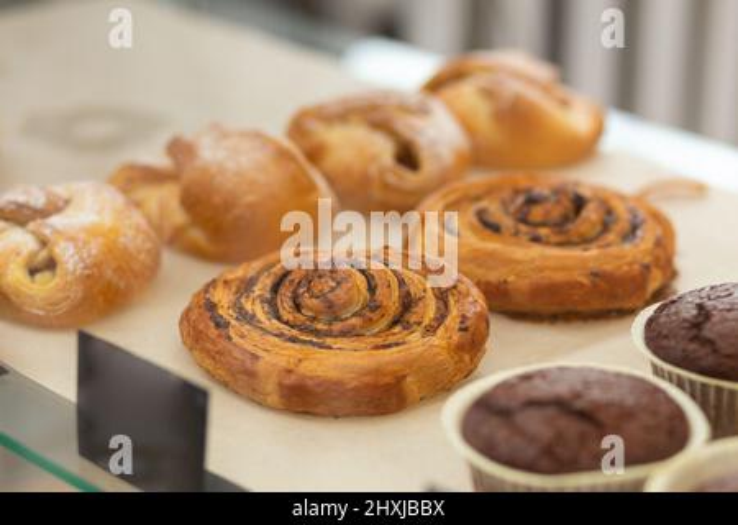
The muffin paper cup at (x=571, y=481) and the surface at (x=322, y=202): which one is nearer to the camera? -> the muffin paper cup at (x=571, y=481)
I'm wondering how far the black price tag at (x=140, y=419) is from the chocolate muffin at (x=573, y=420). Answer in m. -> approximately 0.140 m
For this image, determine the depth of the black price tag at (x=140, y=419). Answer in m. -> approximately 0.688 m
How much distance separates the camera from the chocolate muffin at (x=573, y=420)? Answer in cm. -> approximately 66.3 cm
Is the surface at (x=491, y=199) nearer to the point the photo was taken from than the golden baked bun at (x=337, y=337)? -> no
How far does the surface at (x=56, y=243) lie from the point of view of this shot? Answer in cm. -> approximately 82.2 cm
